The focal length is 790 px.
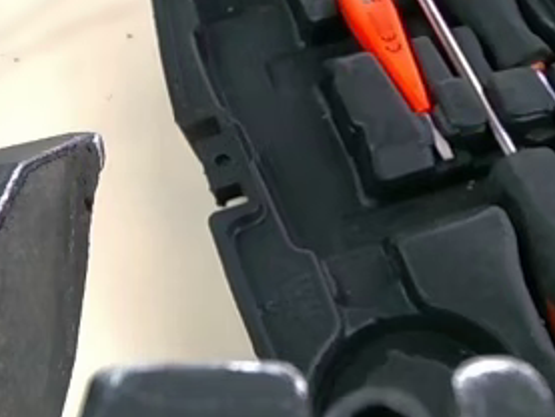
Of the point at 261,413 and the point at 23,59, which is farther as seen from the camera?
the point at 23,59

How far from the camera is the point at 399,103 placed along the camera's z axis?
0.258 meters

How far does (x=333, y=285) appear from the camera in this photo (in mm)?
229

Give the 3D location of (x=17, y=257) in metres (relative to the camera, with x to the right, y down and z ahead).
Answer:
(-0.023, 0.004, 0.072)

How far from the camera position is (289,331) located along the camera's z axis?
0.220 m

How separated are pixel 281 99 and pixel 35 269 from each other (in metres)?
0.212

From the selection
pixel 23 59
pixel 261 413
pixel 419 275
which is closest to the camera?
pixel 261 413

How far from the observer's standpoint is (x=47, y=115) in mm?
300

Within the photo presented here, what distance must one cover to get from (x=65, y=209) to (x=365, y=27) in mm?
205

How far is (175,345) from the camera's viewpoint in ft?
0.818

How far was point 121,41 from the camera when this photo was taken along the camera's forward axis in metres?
0.319

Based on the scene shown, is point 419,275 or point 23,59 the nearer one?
point 419,275

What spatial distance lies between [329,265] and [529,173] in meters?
0.066

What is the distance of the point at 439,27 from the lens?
27.7 cm

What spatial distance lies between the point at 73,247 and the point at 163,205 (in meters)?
0.183

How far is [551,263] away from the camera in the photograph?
225 mm

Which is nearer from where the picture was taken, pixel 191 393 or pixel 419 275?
pixel 191 393

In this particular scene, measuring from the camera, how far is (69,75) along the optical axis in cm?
31.0

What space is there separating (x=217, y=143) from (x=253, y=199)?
2.4cm

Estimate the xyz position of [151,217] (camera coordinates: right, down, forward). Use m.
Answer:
(-0.043, 0.003, 0.273)

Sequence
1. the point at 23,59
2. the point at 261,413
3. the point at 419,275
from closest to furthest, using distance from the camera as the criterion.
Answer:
the point at 261,413 < the point at 419,275 < the point at 23,59

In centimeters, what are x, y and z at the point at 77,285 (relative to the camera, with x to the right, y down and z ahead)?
(-2.3, 0.9, 9.4)

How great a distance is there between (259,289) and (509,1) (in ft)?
0.455
